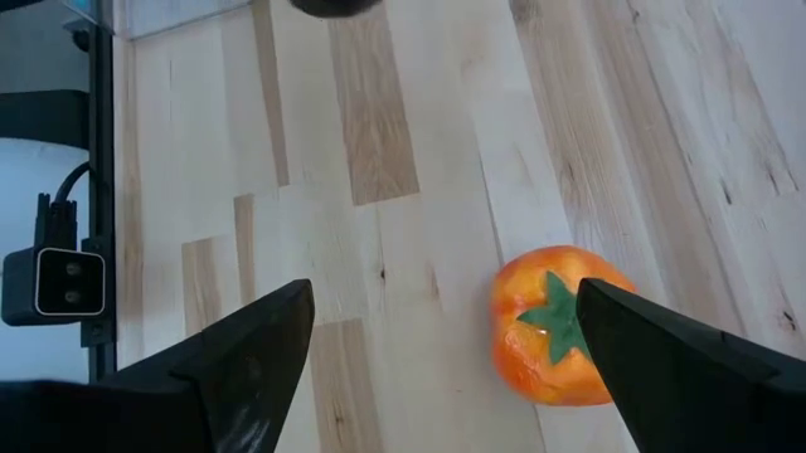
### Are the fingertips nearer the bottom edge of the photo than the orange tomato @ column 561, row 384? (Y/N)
N

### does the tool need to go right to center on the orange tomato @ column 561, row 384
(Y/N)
Y

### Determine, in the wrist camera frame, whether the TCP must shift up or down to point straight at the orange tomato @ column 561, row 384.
down

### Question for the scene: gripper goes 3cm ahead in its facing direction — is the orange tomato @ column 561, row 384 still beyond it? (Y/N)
Y

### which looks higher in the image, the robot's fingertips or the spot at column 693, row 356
the robot's fingertips

